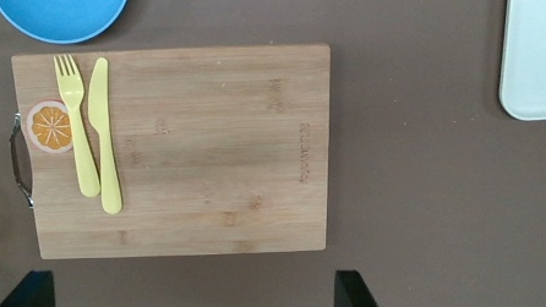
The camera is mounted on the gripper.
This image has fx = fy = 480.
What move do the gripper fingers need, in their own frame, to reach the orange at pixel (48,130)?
left 17.8cm, up 0.3cm and forward 33.8cm

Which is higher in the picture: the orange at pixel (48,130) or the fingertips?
the orange at pixel (48,130)

